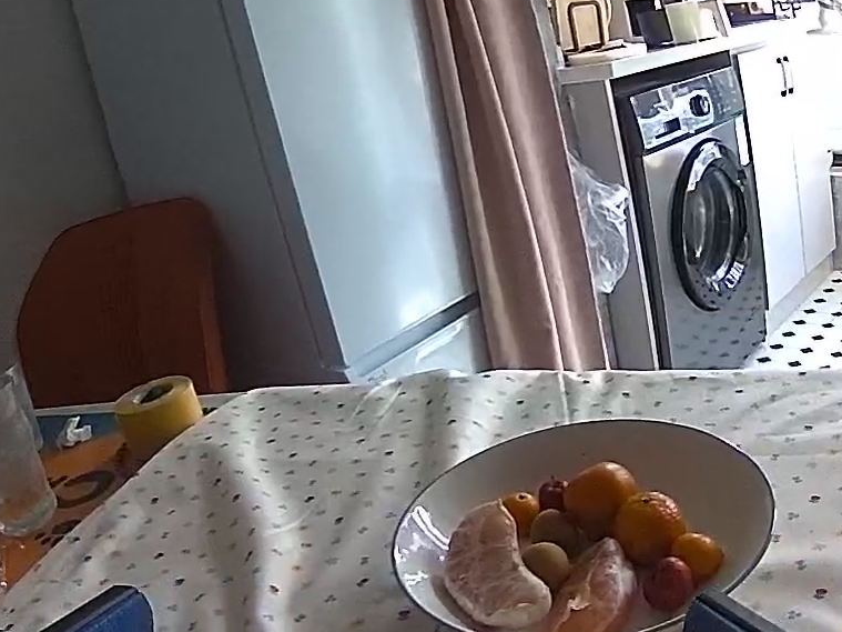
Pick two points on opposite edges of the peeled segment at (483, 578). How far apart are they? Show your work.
Actual size ~ 4.1 cm
Edge pixels: (451, 595), (521, 560)
Size in pixels = sqrt((521 - 451)**2 + (595 - 560)**2) = 78 px
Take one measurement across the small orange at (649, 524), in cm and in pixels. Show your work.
Actual size ~ 3.5 cm
Edge pixels: (625, 549), (672, 501)
Size in pixels = sqrt((672 - 625)**2 + (549 - 501)**2) = 67 px
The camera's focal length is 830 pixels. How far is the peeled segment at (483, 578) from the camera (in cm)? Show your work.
Distance from the camera = focal length * actual size / size in pixels = 830 * 4.1 / 78 = 43.6 cm
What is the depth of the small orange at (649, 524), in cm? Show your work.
Distance from the camera = focal length * actual size / size in pixels = 830 * 3.5 / 67 = 43.4 cm
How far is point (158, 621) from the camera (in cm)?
49.0
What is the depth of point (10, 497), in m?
0.642
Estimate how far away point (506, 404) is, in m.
0.662
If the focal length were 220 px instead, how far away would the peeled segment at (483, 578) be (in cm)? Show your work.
Distance from the camera = focal length * actual size / size in pixels = 220 * 4.1 / 78 = 11.6 cm
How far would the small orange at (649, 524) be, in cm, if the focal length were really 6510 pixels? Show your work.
Distance from the camera = focal length * actual size / size in pixels = 6510 * 3.5 / 67 = 340.1 cm
